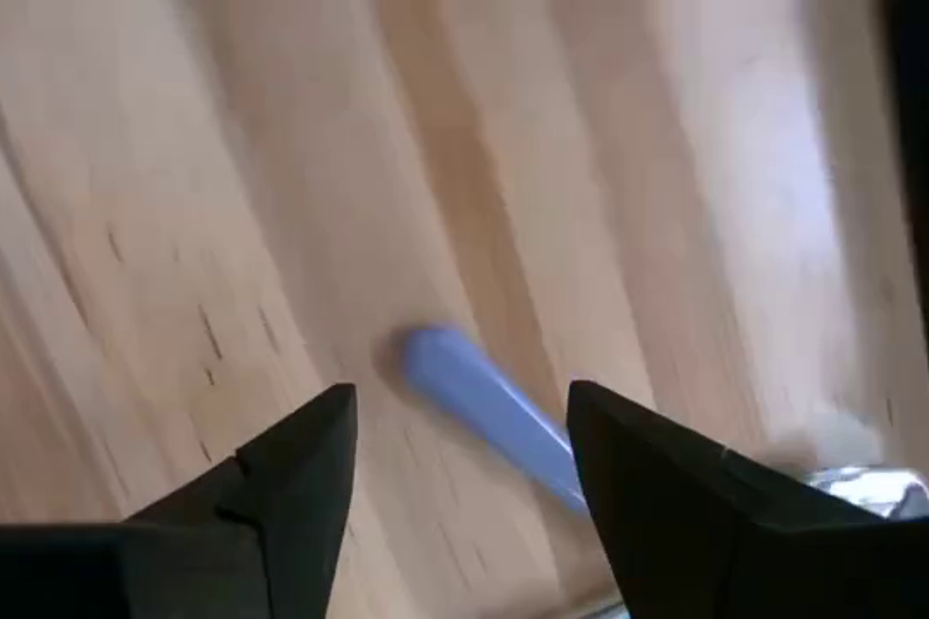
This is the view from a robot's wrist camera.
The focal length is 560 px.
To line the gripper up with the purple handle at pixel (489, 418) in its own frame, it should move 0.4 in right and 1.2 in down.
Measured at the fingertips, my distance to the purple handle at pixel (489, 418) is 2.1 in.
